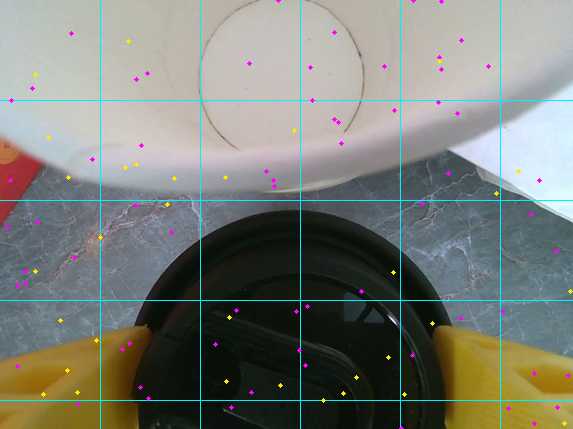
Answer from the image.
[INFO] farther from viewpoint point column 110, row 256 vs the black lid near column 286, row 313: point column 110, row 256
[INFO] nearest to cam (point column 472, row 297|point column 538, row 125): point column 538, row 125
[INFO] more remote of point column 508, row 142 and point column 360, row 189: point column 360, row 189
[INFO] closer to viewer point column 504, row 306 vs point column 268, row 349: point column 268, row 349
